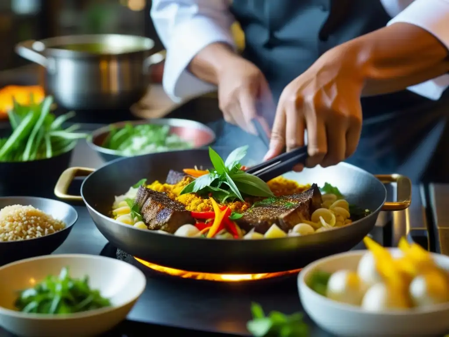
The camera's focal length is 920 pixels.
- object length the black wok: 41.1 cm
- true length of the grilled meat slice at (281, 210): 10.7 cm
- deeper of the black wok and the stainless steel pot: the stainless steel pot
